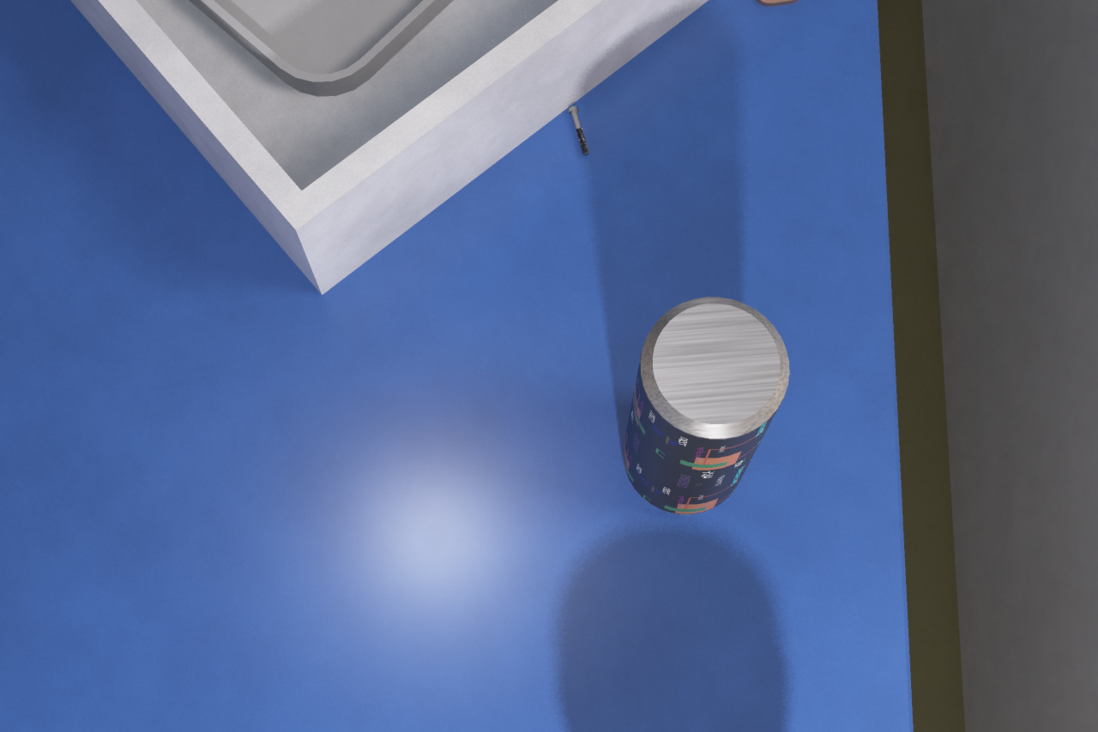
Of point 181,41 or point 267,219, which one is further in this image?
point 181,41

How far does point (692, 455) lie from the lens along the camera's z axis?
0.552 m

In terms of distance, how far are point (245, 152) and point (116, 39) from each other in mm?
111

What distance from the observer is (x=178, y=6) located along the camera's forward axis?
2.373 ft

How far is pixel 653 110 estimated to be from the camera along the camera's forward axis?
710 mm

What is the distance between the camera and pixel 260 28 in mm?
716

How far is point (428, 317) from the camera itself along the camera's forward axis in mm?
678

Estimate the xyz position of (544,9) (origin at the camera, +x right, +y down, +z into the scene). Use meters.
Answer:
(-0.002, -0.172, 0.723)

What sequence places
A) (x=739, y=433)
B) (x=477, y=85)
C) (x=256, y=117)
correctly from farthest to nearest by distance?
1. (x=256, y=117)
2. (x=477, y=85)
3. (x=739, y=433)

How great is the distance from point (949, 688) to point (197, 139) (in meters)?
0.994

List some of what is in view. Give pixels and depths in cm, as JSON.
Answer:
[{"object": "can", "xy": [702, 403], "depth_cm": 52.7}]

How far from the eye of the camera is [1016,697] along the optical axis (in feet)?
4.097

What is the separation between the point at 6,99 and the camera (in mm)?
711

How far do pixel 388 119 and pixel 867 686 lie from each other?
334 mm

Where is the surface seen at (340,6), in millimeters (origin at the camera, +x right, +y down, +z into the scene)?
(-99, -172, 720)

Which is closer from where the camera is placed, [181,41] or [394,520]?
[394,520]

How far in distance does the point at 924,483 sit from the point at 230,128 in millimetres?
1008

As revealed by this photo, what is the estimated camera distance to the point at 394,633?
0.635m
